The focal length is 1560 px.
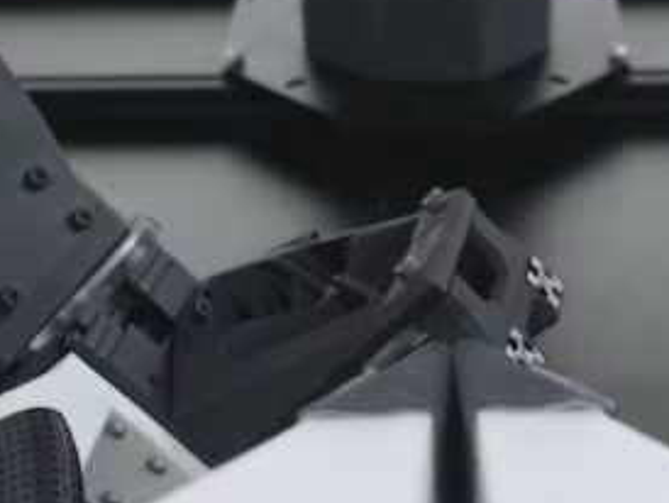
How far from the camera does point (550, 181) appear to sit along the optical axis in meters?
0.71

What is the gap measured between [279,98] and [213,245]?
0.11 meters

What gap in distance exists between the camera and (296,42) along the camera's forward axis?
0.78m

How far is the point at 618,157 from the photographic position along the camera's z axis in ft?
2.37

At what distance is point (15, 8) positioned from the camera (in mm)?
894

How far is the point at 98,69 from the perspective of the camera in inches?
32.45

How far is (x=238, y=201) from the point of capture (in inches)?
27.71

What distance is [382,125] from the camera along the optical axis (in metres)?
0.72

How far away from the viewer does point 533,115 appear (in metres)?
0.73

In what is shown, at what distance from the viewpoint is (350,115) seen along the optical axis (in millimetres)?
722

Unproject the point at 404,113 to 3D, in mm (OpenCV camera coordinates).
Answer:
(32, -64, 723)

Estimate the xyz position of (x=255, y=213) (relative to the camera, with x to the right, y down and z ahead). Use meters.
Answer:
(-0.035, -0.017, 0.694)

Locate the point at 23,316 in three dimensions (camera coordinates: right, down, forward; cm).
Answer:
(-6.6, 1.4, 33.8)

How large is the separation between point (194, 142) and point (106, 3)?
0.580 feet
